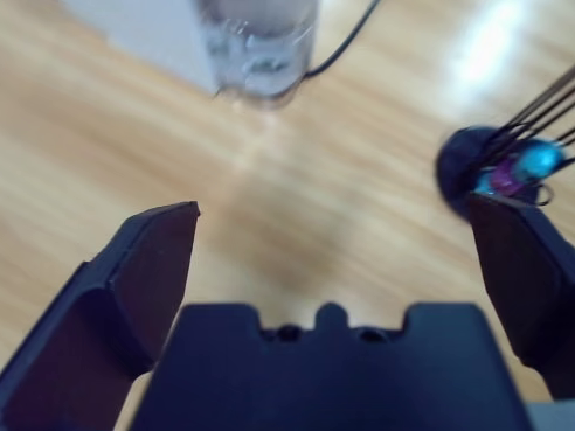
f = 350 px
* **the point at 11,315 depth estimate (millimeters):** 310
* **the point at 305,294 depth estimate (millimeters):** 312
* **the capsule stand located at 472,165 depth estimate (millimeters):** 325
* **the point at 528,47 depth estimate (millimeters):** 379
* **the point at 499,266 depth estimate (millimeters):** 95
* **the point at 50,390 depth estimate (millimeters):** 67
